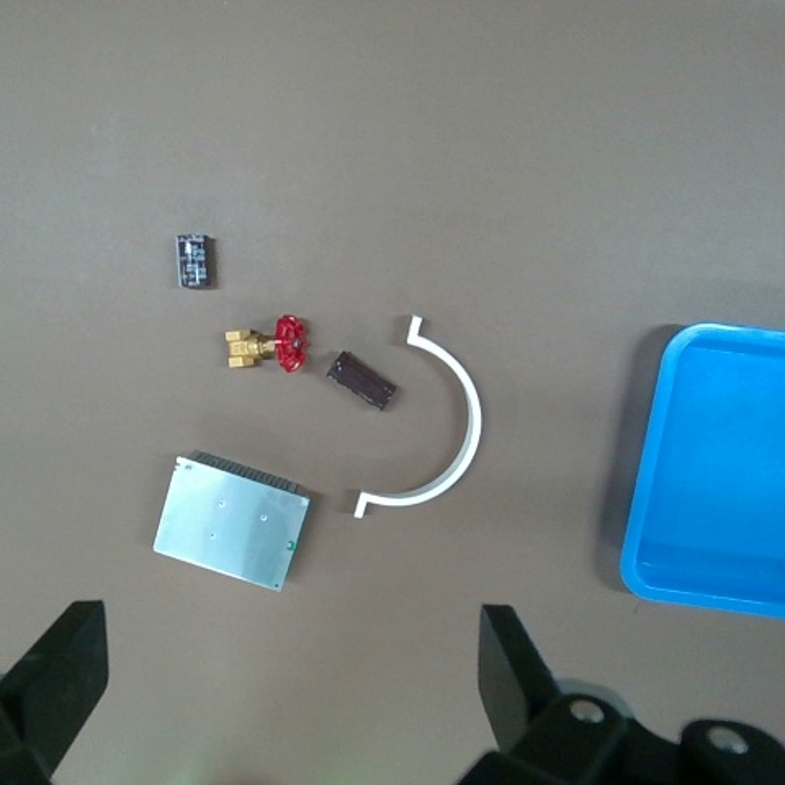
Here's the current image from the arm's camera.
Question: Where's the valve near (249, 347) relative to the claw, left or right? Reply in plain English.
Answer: Hmm, left.

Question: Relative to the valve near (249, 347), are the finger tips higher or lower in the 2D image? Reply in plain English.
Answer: The finger tips are lower in the 2D image.

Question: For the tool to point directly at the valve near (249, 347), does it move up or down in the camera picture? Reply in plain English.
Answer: Go up to aim at the valve near (249, 347).

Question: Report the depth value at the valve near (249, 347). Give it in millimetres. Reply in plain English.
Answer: Maybe 585 millimetres.

